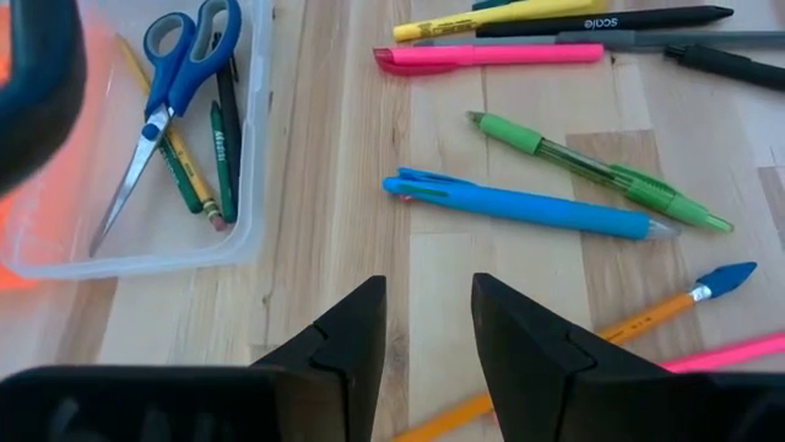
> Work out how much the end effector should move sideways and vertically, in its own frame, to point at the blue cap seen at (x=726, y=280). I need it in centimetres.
14.2 cm right, then 3.0 cm down
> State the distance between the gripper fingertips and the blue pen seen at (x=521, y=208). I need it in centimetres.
about 11.2 cm
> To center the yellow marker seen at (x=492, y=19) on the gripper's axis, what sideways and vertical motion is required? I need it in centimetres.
5.1 cm right, then 9.4 cm up
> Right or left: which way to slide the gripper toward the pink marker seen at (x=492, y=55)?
right
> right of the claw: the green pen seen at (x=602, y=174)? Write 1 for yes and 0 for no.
1
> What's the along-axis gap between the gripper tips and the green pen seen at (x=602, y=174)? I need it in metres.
about 0.107 m
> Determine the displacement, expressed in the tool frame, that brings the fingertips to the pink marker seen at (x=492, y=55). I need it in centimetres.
4.9 cm right, then 7.1 cm up, then 16.7 cm forward
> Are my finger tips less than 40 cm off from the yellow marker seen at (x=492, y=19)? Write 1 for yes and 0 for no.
1
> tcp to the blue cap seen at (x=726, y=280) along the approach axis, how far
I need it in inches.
about 2.6 in
